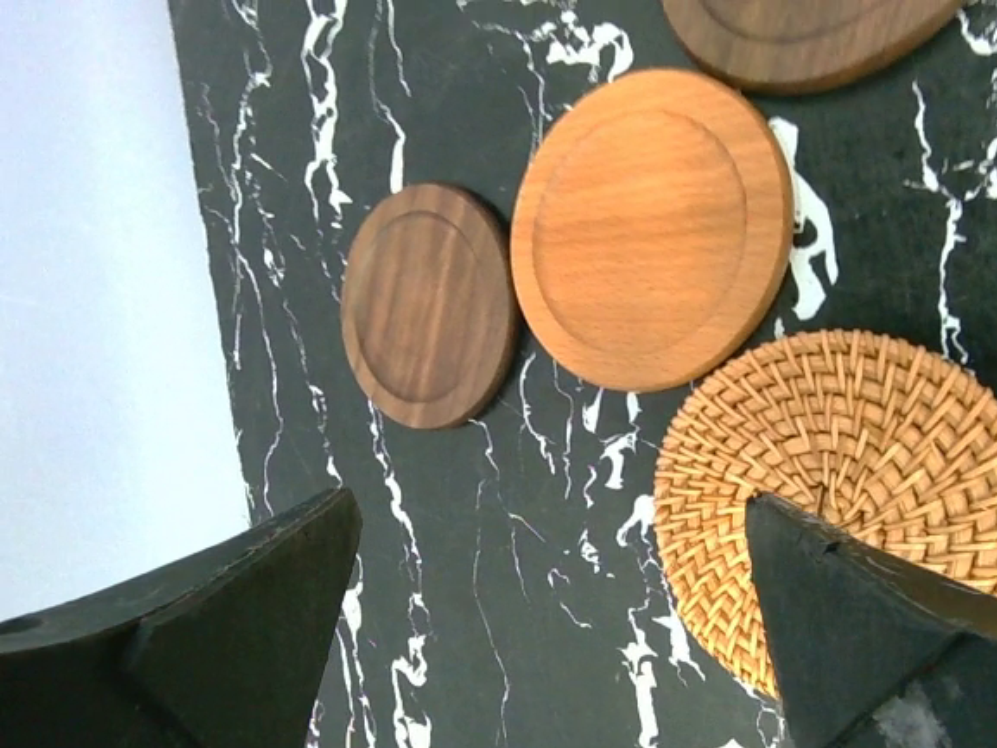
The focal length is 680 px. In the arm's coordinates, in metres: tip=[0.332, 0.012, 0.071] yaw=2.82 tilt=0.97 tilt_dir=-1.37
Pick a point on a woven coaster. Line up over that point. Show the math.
Woven coaster: pixel (854, 424)
Going straight down, the gripper lands at: (663, 477)
Error right in the picture: about 0.052 m
Error up in the picture: about 0.018 m
Picture right, in the arm's axes = (cos(yaw), sin(yaw)) = (cos(2.82), sin(2.82)) = (-0.949, 0.316)
Picture up, in the arm's axes = (-sin(yaw), cos(yaw)) = (-0.316, -0.949)
Move = error right * picture right + error up * picture up = 0.052 * (-0.949, 0.316) + 0.018 * (-0.316, -0.949) = (-0.055, -0.001) m
Goal = tip + move = (0.332, 0.012) + (-0.055, -0.001) = (0.277, 0.011) m
Distance to move = sqrt((-0.055)^2 + (-0.001)^2) = 0.055 m
Already lined up (within 0.02 m)? 0.055 >= 0.02, so no
